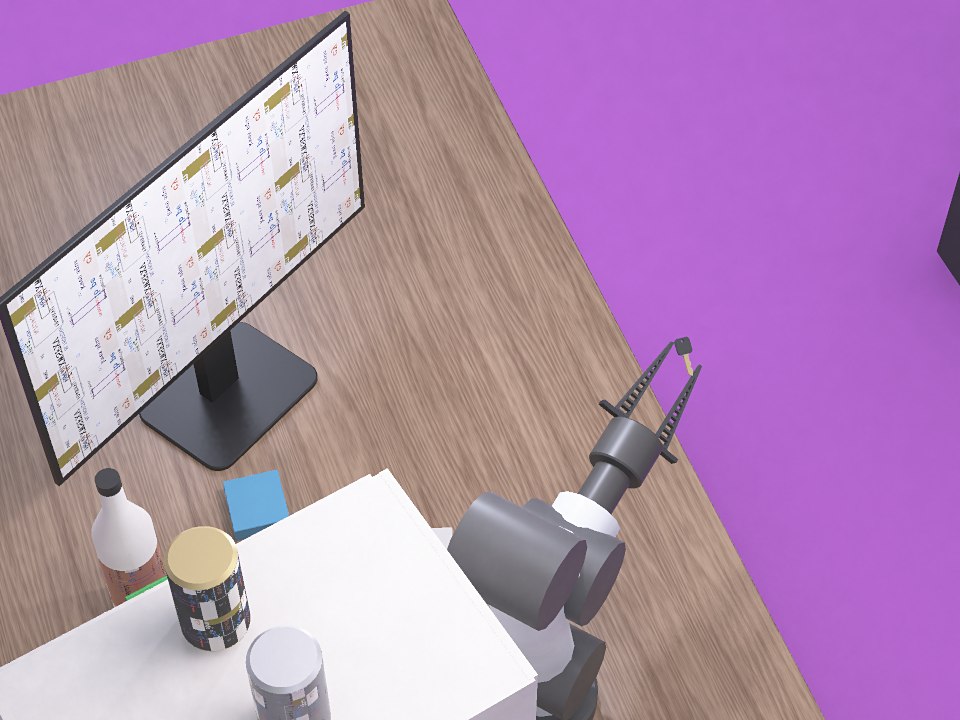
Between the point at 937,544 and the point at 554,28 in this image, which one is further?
the point at 554,28

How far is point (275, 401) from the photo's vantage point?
268.4 cm

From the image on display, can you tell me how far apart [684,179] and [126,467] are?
1.856 metres

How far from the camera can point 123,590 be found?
7.867 ft

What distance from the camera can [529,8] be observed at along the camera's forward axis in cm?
446.5

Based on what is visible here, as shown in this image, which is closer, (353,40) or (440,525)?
(440,525)

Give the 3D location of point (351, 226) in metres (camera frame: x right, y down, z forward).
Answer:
(-0.196, -0.204, 2.893)

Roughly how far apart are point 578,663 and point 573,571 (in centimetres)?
28.9

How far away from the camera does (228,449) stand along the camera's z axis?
2636 mm

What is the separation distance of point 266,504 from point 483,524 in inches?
25.77

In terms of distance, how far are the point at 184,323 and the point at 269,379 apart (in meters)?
0.244

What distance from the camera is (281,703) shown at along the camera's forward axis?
1630mm

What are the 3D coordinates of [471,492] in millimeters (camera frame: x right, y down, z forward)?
(-12, 182, 2603)

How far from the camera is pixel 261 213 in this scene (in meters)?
2.509

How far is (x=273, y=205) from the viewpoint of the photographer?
252.3 centimetres

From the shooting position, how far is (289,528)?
72.93 inches

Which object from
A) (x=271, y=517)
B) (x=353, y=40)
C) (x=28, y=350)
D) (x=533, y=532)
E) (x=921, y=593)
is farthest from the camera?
(x=921, y=593)
